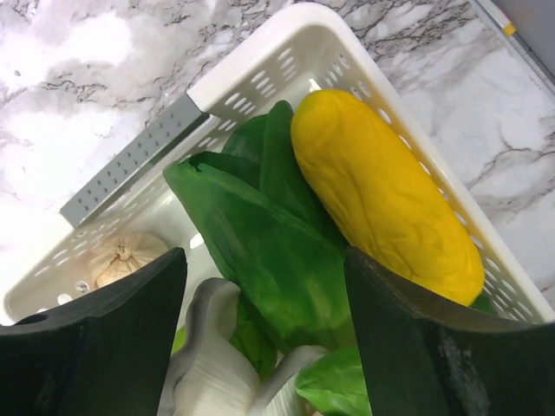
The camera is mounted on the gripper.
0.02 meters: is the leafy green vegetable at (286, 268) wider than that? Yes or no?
Yes
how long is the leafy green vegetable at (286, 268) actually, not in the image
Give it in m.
0.109
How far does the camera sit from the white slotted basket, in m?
0.159
